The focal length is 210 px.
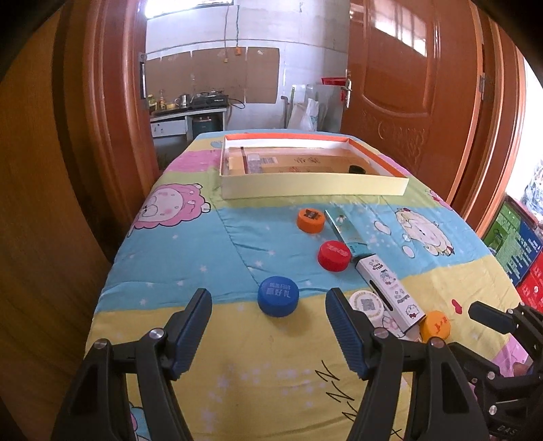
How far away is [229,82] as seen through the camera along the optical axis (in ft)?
5.41

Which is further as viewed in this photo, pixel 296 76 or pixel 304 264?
pixel 296 76

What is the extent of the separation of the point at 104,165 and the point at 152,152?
0.12 meters

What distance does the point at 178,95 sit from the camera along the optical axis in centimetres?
162.4

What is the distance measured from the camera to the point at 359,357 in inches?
2.56

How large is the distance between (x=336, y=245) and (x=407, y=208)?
0.613ft

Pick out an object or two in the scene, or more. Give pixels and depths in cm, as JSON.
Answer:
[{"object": "kitchen counter", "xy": [190, 109], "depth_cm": 141.7}, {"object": "blue cap", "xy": [277, 296], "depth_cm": 14.0}, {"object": "orange cap", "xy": [311, 219], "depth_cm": 21.2}, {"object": "white cap", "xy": [366, 305], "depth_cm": 13.5}, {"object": "white cartoon box", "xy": [390, 292], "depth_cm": 14.5}, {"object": "red cap", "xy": [333, 255], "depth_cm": 17.4}]

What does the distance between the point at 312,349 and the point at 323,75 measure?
2.48m

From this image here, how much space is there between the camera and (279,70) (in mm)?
1634

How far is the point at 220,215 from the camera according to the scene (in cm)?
22.8

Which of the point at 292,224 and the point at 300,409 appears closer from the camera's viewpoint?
the point at 300,409

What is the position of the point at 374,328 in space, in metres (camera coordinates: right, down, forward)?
(0.045, 0.039, 0.075)

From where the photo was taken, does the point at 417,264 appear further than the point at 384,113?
No

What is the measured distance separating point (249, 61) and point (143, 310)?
7.524 feet

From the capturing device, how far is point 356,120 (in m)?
0.93

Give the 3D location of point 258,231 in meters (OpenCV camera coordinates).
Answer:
(-0.011, -0.005, 0.211)

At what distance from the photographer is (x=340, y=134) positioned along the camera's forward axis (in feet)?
2.10

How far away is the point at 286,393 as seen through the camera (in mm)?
98
